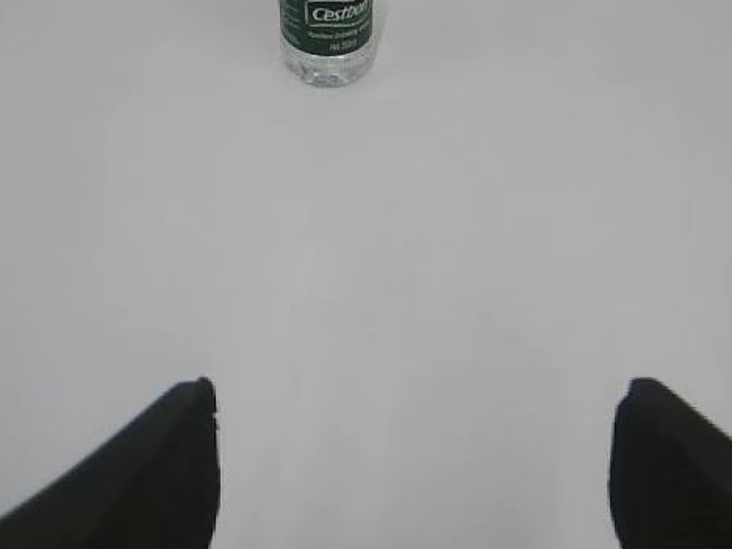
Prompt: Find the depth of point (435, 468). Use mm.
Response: 346

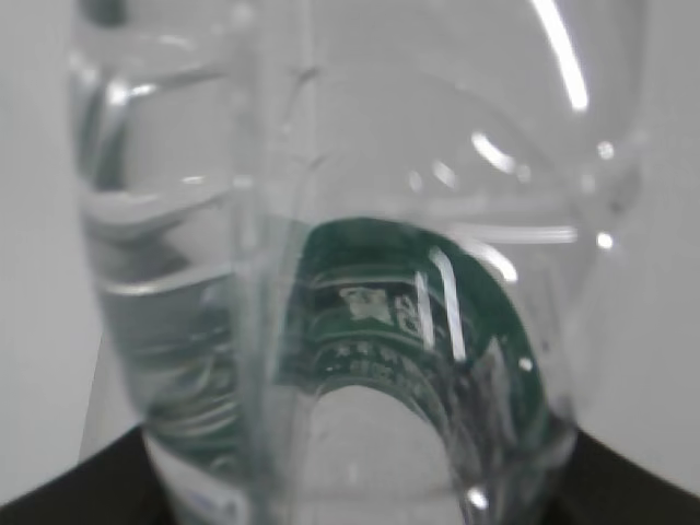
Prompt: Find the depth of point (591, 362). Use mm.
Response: 324

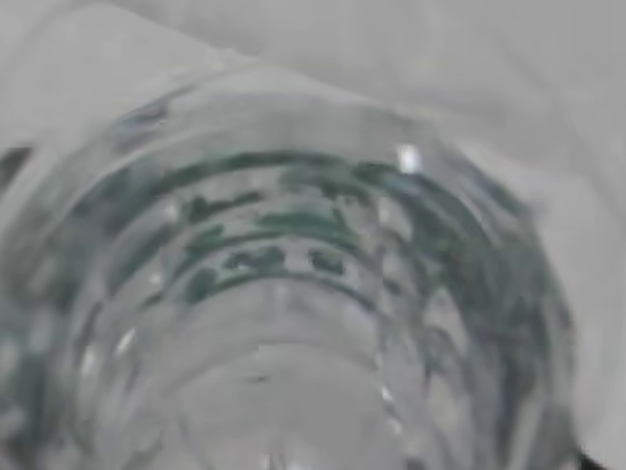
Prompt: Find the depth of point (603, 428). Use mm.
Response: 261

